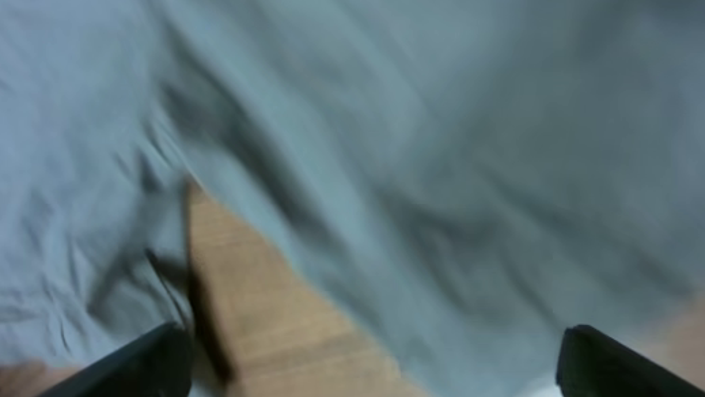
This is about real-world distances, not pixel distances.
The estimated distance from the point at x=500, y=171 to the point at x=128, y=94 is 20.1 centimetres.
A string stretched from the point at x=222, y=12 to the point at x=515, y=208 would measure 16.5 centimetres.
The point at x=128, y=94 lies at roughly 24.5 centimetres from the camera.
